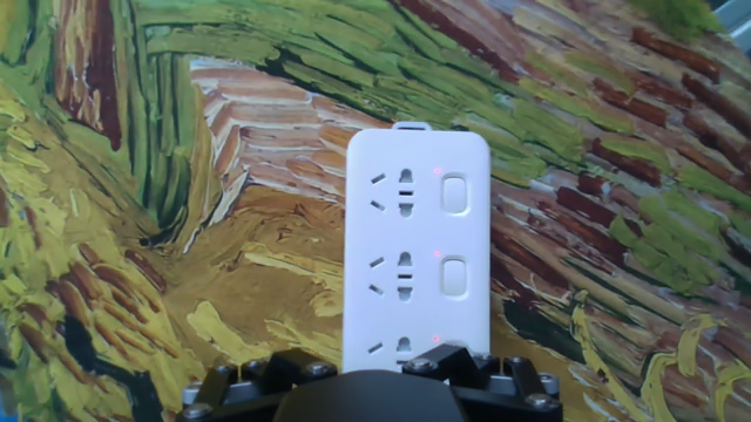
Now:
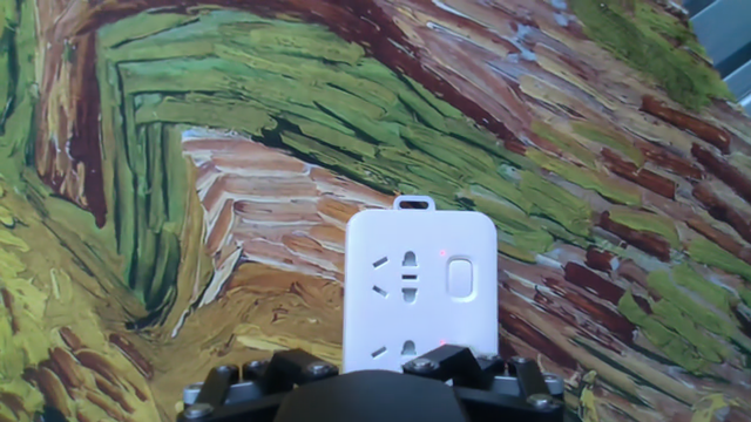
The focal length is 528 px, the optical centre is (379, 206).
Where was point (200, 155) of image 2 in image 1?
[207, 83]
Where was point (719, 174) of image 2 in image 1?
[710, 103]
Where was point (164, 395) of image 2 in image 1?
[176, 307]
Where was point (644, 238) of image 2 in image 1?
[635, 164]
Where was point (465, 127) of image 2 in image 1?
[460, 57]
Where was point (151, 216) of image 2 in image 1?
[163, 140]
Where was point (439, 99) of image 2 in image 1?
[435, 30]
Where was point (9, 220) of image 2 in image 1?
[31, 144]
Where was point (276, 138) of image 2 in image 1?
[279, 68]
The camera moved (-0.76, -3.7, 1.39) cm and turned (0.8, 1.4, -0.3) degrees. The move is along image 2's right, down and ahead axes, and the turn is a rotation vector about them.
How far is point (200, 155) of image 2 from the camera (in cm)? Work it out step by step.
In image 1: (207, 83)
Lens distortion: small
With the camera's turn undone = (207, 83) rotated by (-0.8, -1.4, 0.3) degrees = (194, 89)
Parallax in y = 89 - 155 = -66 px
Pixels from centre = 89 - 206 = -117 px
Depth = (focal length * move down - pixels from centre * move ahead) / parallax = (528 * (-3.7) - (-117) * 1.39) / (-66) = (-1953.6 - (-162.63)) / (-66) = -1790.97 / (-66) = 27.1 cm
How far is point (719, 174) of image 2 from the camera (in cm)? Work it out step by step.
In image 1: (710, 103)
Lens distortion: small
With the camera's turn undone = (710, 103) rotated by (-0.8, -1.4, 0.3) degrees = (692, 114)
Parallax in y = 114 - 174 = -60 px
Pixels from centre = 114 - 206 = -92 px
Depth = (focal length * move down - pixels from centre * move ahead) / parallax = (528 * (-3.7) - (-92) * 1.39) / (-60) = (-1953.6 - (-127.88)) / (-60) = -1825.72 / (-60) = 30.4 cm
